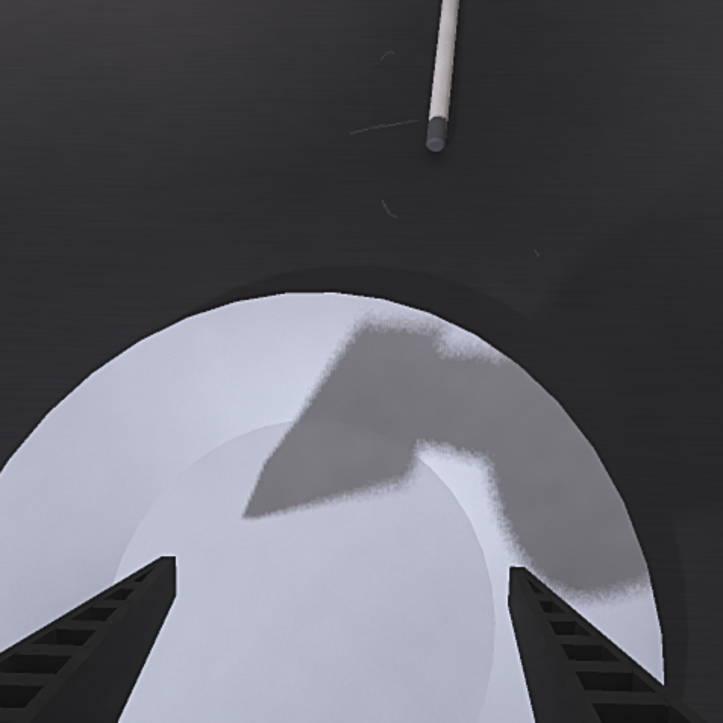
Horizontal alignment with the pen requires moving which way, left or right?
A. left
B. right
B.
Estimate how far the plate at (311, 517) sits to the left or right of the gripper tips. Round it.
Left: 1 cm.
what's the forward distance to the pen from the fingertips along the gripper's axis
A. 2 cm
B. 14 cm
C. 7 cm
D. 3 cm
B.
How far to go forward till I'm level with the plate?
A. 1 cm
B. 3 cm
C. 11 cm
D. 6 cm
B.
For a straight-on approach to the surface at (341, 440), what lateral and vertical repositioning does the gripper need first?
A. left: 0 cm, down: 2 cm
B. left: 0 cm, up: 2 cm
B.
